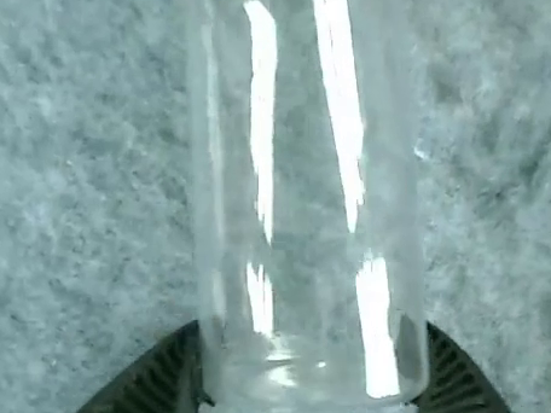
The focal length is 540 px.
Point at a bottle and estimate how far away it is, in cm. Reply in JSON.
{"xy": [302, 106], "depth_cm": 11.8}
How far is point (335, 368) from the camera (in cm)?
11.8
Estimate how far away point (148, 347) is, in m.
0.12
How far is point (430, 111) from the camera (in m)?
0.13
